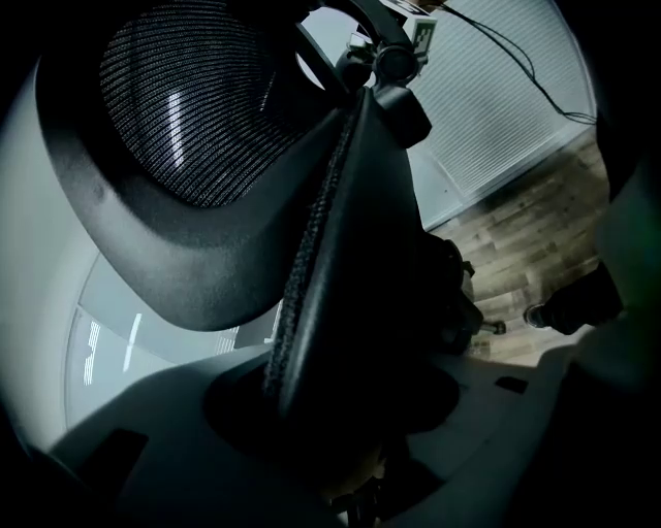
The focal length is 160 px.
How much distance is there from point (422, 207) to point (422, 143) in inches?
17.14

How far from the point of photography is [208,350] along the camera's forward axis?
2.797 ft

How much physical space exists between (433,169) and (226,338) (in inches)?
68.12

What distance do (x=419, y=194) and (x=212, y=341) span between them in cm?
173.8

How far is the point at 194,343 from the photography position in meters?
0.824

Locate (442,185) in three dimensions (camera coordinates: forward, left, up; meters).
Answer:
(0.775, -0.686, 0.486)

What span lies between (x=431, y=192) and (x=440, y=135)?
1.159 feet

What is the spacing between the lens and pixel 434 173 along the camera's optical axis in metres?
0.735

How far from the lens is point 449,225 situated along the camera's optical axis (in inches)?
37.20

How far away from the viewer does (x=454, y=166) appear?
66.4cm

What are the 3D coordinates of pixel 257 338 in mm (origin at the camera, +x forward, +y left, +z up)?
(992, 519, -535)

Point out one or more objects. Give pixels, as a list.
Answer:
- backrest [311,238]

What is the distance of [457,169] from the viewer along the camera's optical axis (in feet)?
2.216

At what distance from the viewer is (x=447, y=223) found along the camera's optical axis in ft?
3.168

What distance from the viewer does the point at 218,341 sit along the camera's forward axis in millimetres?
907
